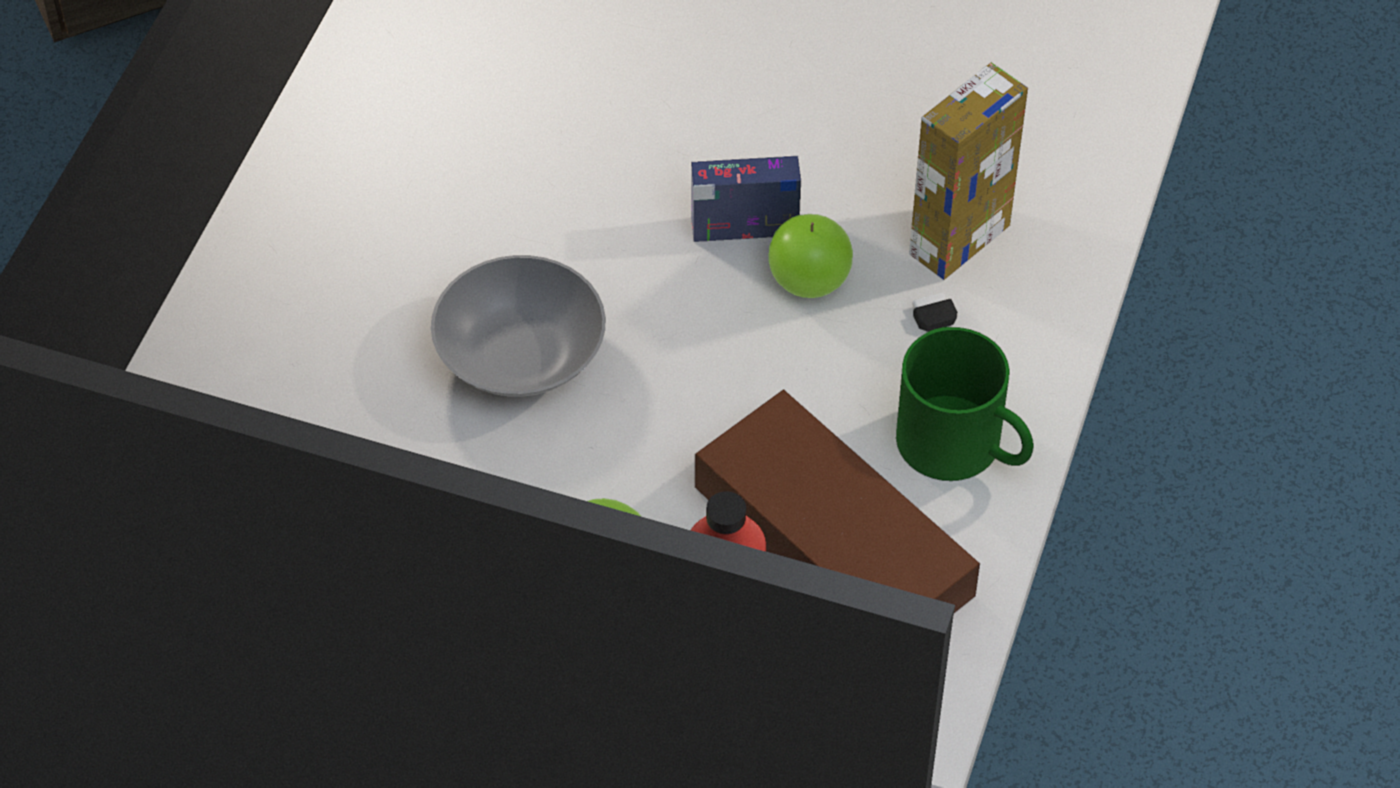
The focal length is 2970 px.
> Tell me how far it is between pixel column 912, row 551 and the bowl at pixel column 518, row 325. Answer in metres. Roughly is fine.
approximately 0.4 meters
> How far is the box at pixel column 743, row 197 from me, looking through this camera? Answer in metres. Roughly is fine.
approximately 2.5 meters
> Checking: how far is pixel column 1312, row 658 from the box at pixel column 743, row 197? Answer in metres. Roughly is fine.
approximately 1.1 meters
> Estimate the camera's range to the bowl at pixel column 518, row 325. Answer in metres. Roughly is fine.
approximately 2.5 meters
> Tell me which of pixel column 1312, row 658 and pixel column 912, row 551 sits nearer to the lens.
pixel column 912, row 551
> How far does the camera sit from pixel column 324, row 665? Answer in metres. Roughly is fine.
approximately 2.0 meters
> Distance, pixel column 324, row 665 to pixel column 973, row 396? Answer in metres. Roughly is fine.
approximately 0.7 meters
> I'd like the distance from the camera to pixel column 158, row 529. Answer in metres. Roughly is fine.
approximately 1.9 meters
